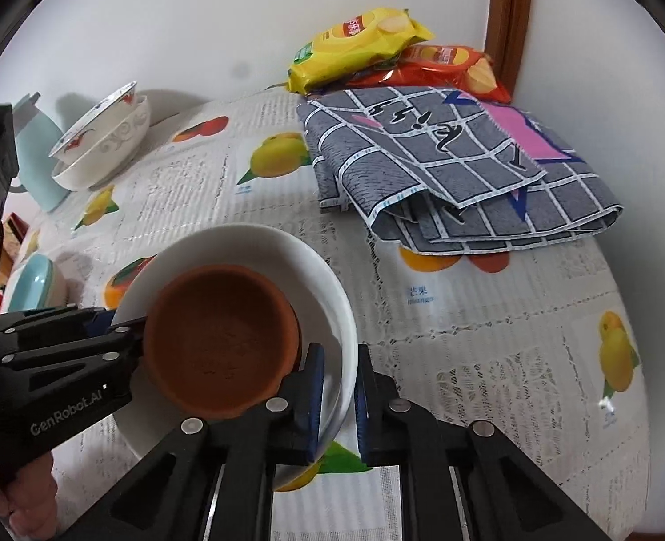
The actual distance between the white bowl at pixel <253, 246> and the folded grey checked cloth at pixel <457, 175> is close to 14 cm.
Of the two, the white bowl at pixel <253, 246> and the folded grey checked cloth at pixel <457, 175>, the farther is the folded grey checked cloth.
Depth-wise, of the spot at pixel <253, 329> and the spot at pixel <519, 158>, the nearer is the spot at pixel <253, 329>.
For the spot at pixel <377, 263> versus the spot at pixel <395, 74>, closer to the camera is the spot at pixel <377, 263>.
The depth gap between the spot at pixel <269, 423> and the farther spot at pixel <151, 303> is 5 cm.
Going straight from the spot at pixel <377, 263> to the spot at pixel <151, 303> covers 14 cm.
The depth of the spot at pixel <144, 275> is 12 cm.
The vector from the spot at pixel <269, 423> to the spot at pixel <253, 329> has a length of 6 cm.
